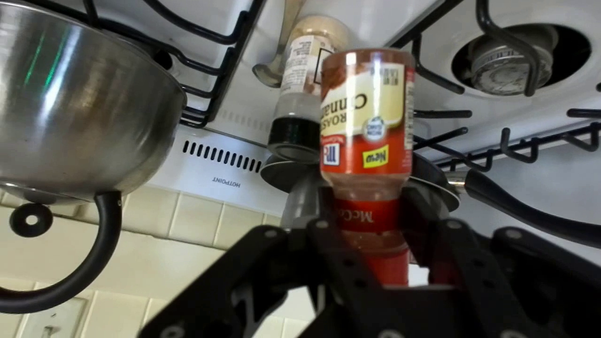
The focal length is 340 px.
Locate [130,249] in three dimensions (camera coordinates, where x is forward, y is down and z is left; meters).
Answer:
(0.577, 0.133, 0.288)

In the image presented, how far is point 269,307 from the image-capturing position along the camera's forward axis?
0.116m

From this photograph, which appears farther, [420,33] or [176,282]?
[176,282]

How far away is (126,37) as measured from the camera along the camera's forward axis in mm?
356

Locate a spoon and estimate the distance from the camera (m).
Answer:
[270,73], 0.318 m

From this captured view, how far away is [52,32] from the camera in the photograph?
261mm

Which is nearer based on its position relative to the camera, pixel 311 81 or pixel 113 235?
pixel 311 81

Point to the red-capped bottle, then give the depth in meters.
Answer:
[368,117], 0.146 meters

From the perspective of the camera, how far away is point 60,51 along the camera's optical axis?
0.263 metres

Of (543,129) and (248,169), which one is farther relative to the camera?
(248,169)

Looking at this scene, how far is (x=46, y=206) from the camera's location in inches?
12.29

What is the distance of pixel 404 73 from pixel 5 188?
325 mm

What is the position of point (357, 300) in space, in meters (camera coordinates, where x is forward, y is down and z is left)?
(0.080, 0.030, -0.013)

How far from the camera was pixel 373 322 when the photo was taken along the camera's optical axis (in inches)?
2.88

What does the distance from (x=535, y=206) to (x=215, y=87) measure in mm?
450

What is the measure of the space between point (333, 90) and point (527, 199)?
0.455m

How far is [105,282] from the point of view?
1.830 feet

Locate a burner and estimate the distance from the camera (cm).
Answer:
(497,71), 28.7 cm

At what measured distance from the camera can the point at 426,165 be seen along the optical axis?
379 mm

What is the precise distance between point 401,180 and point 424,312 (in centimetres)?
7.3

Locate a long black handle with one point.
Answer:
[531, 206]
